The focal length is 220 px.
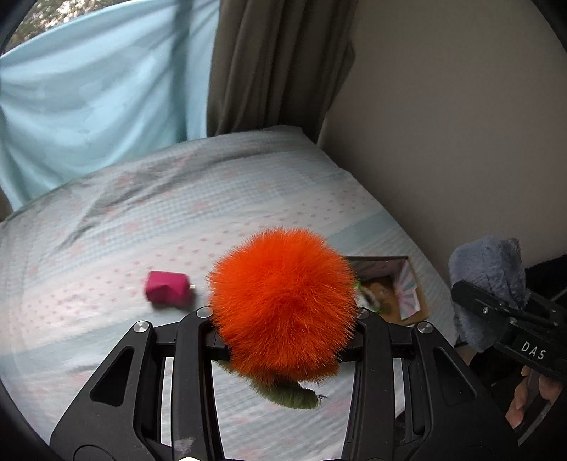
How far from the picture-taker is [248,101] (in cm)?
76.6

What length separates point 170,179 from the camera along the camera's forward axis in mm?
591

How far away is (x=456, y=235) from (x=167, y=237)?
91.8 centimetres

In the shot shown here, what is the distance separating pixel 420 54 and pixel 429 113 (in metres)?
0.23

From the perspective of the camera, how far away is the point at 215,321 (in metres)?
0.07

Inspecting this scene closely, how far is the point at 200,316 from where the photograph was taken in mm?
73

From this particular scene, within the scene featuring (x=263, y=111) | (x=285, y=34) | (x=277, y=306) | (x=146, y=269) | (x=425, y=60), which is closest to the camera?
(x=277, y=306)

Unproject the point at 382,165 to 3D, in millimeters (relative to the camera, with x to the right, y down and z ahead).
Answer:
(398, -214, 810)

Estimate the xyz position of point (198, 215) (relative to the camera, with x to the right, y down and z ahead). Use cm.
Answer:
(-22.9, -0.7, 55.7)

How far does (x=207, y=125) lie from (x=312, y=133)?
1.661 feet

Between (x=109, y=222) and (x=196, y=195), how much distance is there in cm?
27.9

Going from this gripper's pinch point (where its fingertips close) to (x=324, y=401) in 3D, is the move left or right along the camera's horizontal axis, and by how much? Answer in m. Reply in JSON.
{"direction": "right", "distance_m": 0.080}

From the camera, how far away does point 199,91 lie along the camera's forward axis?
0.79 m

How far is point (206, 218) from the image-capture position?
0.56 meters

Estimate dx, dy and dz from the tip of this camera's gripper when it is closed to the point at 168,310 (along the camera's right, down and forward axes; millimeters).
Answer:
(-245, 160, 257)

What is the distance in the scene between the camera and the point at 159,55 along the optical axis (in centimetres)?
56.6

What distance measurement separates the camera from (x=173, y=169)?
1.972 feet

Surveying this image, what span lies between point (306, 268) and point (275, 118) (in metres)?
0.98

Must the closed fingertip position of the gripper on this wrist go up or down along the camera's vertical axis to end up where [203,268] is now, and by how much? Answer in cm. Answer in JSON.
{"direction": "down", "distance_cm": 8.0}

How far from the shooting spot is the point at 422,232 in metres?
0.73

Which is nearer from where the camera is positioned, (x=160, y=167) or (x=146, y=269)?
(x=146, y=269)

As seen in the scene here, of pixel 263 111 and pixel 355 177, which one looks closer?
pixel 263 111

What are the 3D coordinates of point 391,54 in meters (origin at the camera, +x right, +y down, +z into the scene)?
(0.403, -0.613, 0.576)

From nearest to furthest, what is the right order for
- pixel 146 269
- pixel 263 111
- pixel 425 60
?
pixel 146 269 < pixel 425 60 < pixel 263 111

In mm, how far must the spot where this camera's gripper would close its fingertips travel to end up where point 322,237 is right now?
470

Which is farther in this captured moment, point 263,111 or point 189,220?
point 263,111

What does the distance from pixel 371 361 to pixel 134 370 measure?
0.232 ft
